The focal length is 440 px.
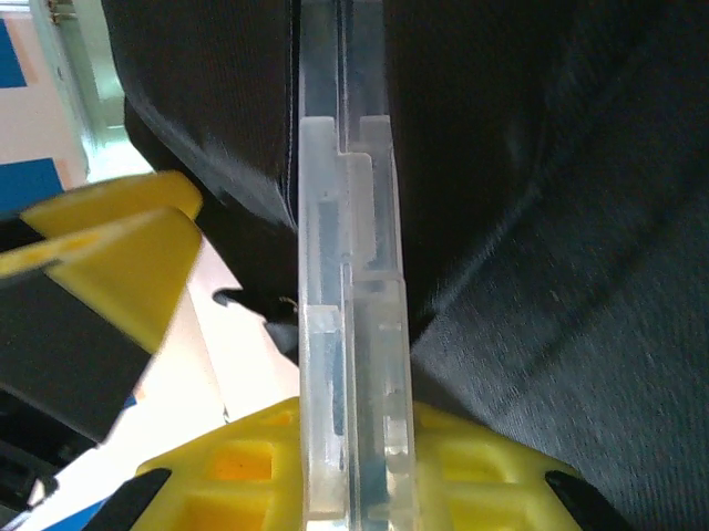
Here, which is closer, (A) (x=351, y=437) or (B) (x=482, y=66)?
(A) (x=351, y=437)

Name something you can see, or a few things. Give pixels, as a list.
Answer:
- clear plastic case [349, 277]
- bag fabric [532, 221]

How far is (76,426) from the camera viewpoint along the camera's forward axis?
0.389 ft

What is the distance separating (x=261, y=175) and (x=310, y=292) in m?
0.06

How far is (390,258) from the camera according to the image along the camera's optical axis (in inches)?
2.76

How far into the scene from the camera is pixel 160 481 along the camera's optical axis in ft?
0.20

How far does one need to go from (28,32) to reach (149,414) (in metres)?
0.62

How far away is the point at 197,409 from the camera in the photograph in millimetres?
758

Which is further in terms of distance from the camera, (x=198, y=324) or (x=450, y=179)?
(x=198, y=324)

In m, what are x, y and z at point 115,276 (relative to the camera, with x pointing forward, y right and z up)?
(0.112, -0.061, -0.003)

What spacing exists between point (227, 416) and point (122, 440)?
0.559ft

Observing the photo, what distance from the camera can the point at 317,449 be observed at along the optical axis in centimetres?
6.4

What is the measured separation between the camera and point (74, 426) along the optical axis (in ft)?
0.39

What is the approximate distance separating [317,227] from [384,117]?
23 mm

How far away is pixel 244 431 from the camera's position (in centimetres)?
7.5

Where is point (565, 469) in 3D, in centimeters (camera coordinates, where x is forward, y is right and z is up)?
(6.4, 3.2, -3.0)

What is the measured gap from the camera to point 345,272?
2.76 inches

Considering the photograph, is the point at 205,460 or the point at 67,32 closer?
the point at 205,460
